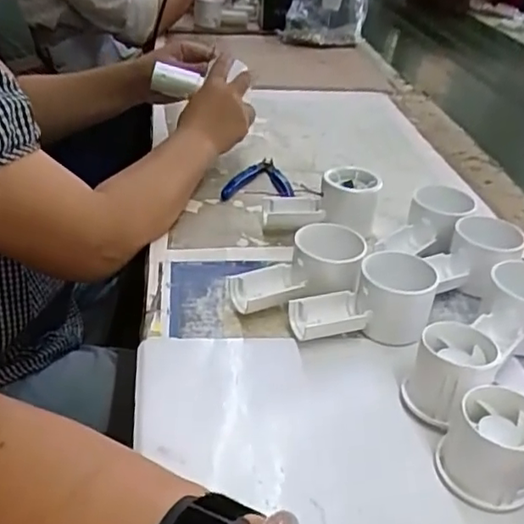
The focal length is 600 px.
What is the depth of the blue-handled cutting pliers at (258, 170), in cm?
69.1
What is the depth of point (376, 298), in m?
0.449
